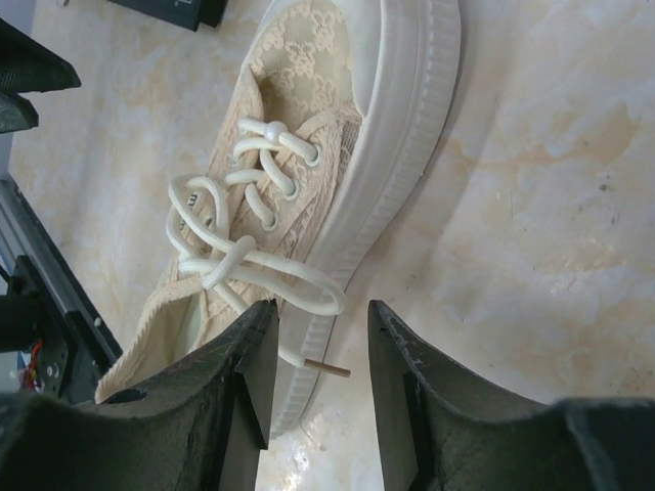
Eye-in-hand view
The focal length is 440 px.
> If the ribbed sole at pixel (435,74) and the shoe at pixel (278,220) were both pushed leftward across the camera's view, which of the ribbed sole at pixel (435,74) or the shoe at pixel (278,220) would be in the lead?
the shoe
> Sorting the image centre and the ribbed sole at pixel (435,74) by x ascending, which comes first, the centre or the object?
the centre
